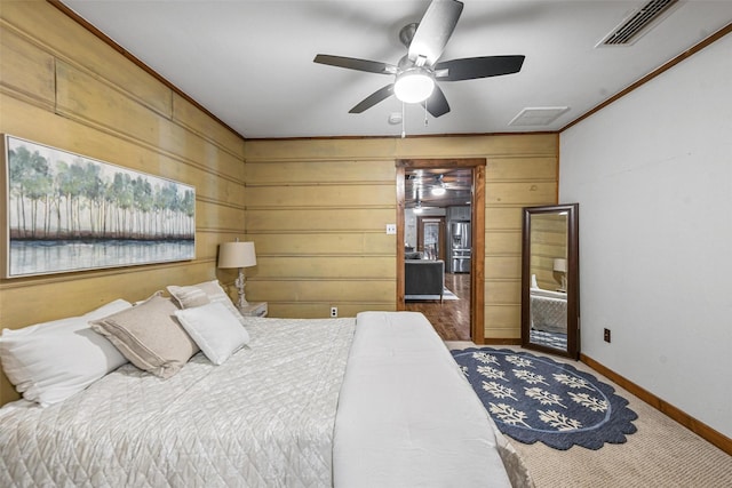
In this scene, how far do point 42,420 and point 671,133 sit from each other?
13.3ft

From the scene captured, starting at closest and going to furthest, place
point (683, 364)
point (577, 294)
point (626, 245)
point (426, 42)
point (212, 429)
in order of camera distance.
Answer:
1. point (212, 429)
2. point (426, 42)
3. point (683, 364)
4. point (626, 245)
5. point (577, 294)

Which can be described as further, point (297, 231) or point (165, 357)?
point (297, 231)

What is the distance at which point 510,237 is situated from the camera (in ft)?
11.5

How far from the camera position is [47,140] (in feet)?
4.92

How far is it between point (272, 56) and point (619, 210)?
10.7ft

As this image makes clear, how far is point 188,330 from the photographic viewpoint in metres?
1.67

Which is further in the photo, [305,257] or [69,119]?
[305,257]

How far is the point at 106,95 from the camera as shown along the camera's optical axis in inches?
71.9

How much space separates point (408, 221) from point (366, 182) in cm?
833

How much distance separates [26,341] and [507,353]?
148 inches

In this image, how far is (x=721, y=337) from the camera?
1.82m

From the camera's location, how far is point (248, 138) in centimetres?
360

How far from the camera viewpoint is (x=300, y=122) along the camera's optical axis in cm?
313

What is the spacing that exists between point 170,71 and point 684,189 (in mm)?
3960

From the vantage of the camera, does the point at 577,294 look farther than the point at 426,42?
Yes

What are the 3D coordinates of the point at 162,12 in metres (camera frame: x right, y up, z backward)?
(-1.18, 1.34, -1.62)

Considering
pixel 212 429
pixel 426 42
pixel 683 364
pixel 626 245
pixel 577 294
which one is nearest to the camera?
pixel 212 429

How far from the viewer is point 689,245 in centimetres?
201

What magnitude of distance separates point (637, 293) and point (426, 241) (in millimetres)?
9409

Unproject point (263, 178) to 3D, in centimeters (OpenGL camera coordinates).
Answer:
(-132, 84, -362)

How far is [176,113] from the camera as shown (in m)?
2.44

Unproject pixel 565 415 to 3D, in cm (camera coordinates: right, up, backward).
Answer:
(150, -129, -211)
